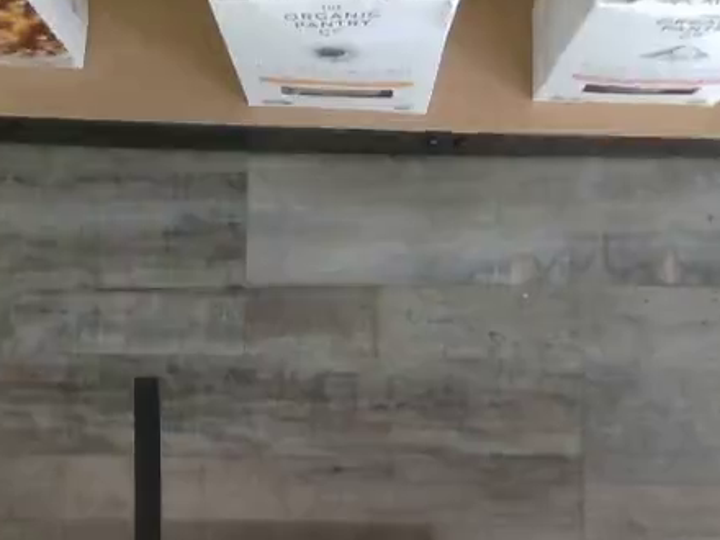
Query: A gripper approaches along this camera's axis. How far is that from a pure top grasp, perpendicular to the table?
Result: 6 deg
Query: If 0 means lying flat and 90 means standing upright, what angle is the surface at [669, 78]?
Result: 90 deg
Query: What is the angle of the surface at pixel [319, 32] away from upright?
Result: 2 deg
